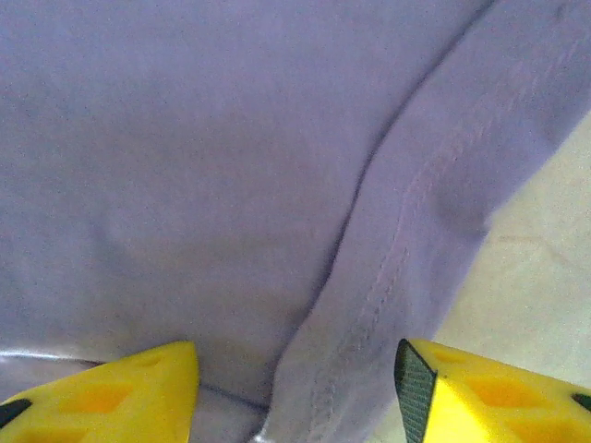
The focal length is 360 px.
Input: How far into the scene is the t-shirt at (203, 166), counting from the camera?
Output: The t-shirt at (203, 166) sits about 8.4cm away.
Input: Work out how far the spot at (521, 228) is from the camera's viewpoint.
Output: Roughly 10.1cm.
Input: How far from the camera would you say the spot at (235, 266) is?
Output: 9.0cm, roughly.
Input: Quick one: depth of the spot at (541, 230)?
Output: Maybe 10.0cm.
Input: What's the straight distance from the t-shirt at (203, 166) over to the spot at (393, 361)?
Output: About 7.6cm, straight-line.
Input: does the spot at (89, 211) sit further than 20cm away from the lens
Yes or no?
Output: No.
